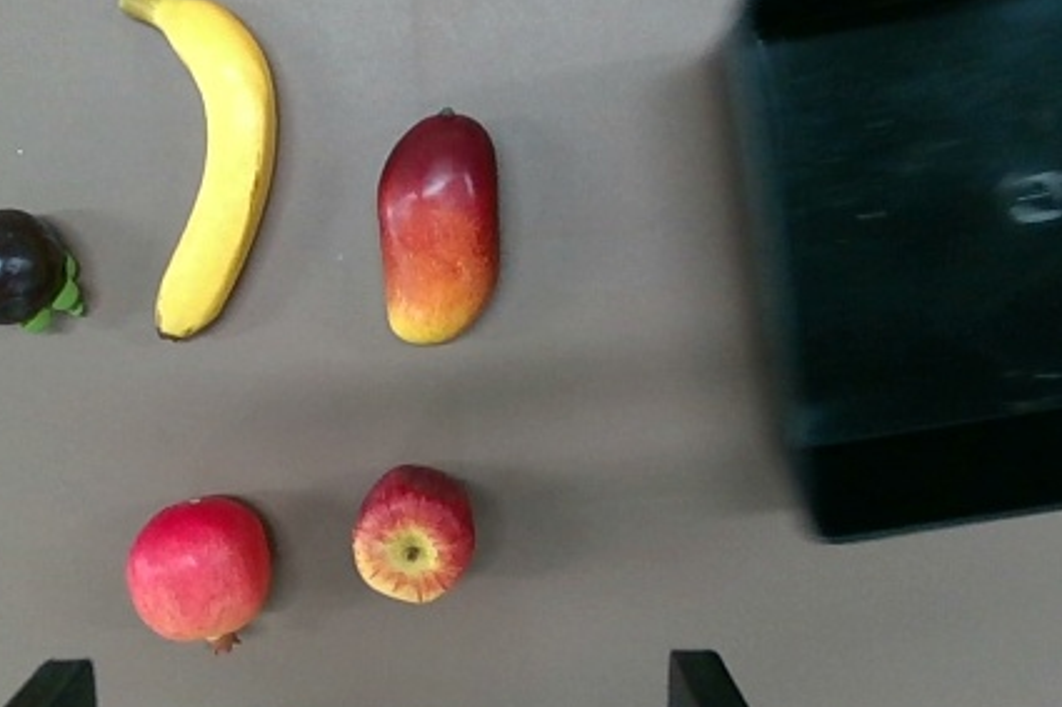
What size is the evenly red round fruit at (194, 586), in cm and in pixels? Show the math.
Actual size ≈ 7.8 cm
Edge pixels: (181, 638), (218, 496)
Apparent size = √((218 - 181)² + (638 - 496)²) = 147 px
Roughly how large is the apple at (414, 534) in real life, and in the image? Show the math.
Actual size ≈ 7.3 cm
Edge pixels: (393, 598), (436, 470)
Apparent size = √((436 - 393)² + (598 - 470)²) = 135 px
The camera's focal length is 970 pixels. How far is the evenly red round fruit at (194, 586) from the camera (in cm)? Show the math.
Distance from the camera = focal length · actual size / apparent size = 970 · 7.8 / 147 = 51.5 cm
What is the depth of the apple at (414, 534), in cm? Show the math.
Distance from the camera = focal length · actual size / apparent size = 970 · 7.3 / 135 = 52.5 cm
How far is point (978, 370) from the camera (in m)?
0.544
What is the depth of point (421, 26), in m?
0.526
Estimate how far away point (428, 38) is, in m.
0.527
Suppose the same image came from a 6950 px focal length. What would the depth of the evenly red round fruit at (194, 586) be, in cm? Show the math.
Distance from the camera = focal length · actual size / apparent size = 6950 · 7.8 / 147 = 368.8 cm
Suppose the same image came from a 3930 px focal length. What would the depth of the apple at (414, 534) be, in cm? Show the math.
Distance from the camera = focal length · actual size / apparent size = 3930 · 7.3 / 135 = 212.5 cm
